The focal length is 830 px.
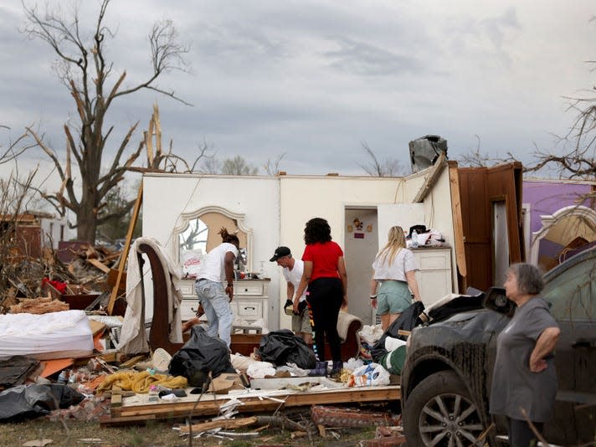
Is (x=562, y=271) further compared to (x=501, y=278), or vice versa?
(x=501, y=278)

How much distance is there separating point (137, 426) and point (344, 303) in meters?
3.25

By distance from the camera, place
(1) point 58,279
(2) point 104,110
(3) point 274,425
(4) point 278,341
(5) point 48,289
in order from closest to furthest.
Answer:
(3) point 274,425, (4) point 278,341, (5) point 48,289, (1) point 58,279, (2) point 104,110

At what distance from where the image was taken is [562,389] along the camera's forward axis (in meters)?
4.91

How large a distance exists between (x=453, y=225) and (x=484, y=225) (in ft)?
2.66

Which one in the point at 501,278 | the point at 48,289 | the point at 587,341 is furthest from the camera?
the point at 48,289

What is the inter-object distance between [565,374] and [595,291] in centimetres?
52

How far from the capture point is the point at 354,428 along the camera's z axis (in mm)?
8158

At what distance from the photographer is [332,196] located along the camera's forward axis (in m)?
16.7

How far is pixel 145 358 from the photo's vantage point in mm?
12301

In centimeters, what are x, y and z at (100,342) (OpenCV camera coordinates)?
(-291, 175, 1230)

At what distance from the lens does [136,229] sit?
41756 mm

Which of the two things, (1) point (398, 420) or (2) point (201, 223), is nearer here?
(1) point (398, 420)

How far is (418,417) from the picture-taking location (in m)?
6.06

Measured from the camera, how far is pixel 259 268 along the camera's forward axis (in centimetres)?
1648

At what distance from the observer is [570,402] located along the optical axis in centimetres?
485

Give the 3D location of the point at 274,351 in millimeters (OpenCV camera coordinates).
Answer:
(-304, 1629, 10653)

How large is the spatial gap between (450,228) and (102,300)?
7.07 metres

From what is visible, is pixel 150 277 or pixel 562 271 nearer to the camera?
pixel 562 271

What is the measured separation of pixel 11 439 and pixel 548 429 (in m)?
5.33

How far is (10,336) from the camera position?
34.3 ft

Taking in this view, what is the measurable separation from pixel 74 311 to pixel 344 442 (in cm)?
539

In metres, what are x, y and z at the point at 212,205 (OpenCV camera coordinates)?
(-1.70, -0.36, 16.57)
